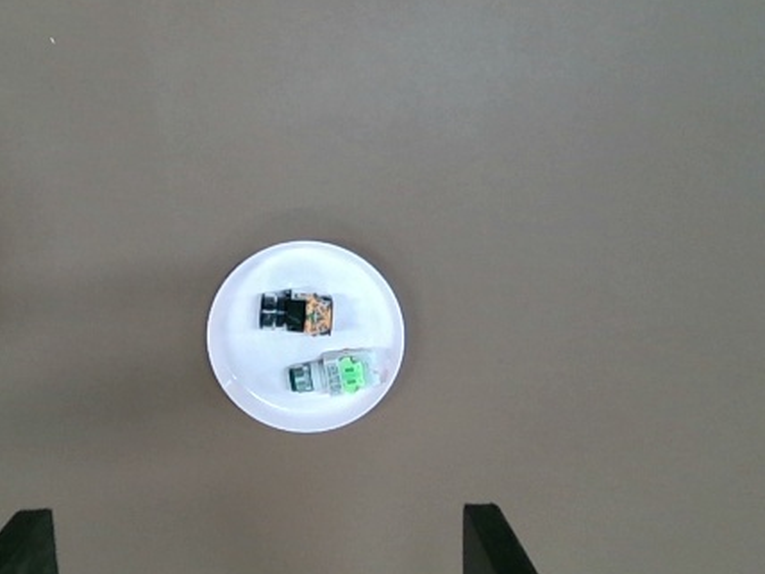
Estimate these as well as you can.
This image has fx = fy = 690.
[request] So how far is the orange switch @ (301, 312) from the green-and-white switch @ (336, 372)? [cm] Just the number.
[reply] 6.6
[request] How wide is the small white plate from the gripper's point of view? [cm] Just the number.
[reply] 18.7
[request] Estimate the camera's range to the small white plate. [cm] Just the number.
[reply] 66.3
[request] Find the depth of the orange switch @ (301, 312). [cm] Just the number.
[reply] 64.4
